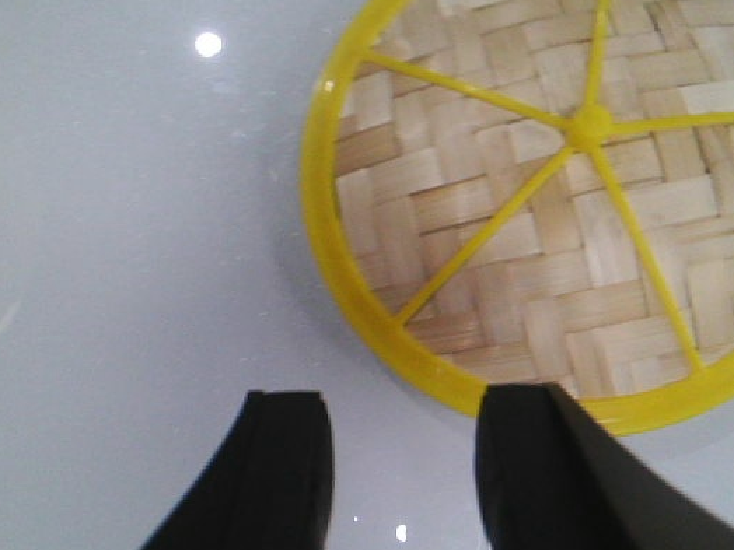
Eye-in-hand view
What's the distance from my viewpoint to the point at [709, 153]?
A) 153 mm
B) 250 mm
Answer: B
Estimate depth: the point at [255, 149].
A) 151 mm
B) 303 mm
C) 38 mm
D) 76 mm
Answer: B
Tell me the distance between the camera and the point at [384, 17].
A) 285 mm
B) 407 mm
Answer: A
